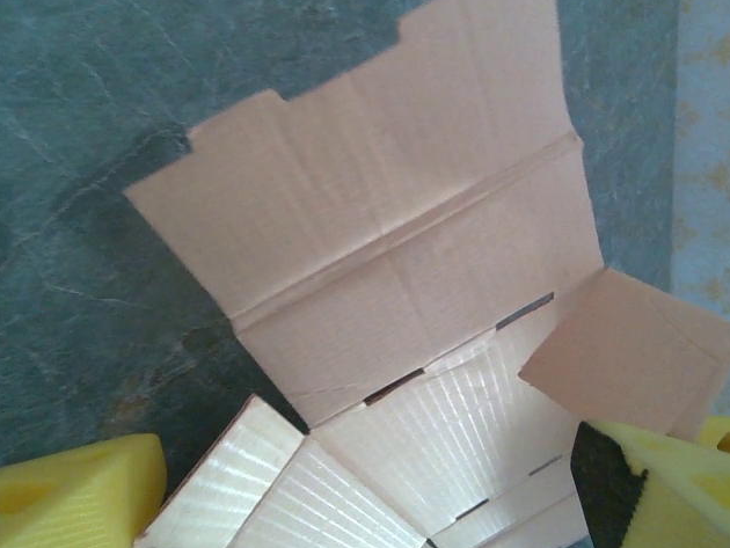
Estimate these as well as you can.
Give me the range from the camera to pixel 78,73.
=> 12.1 centimetres
What's the depth of pixel 501,184 in this frame?
=> 11.0 centimetres
distance camera pixel 241,45
=> 15.1 centimetres
am i right that pixel 379,145 is further from camera than pixel 701,283
(yes/no)
=> no
From where this photo was taken, how far away is pixel 60,187?
=> 12.1 centimetres
